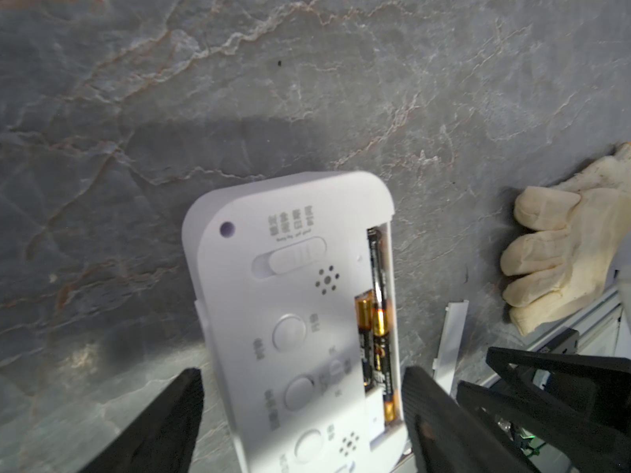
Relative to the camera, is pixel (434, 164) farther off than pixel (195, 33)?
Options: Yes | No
Yes
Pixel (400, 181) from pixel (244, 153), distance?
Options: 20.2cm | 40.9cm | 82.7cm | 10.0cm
10.0cm
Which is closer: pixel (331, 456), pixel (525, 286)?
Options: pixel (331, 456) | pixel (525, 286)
pixel (331, 456)
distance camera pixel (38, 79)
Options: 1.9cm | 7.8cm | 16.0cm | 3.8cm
7.8cm
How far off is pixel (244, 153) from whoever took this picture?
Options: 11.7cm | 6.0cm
11.7cm
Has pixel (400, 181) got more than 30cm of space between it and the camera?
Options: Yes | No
No
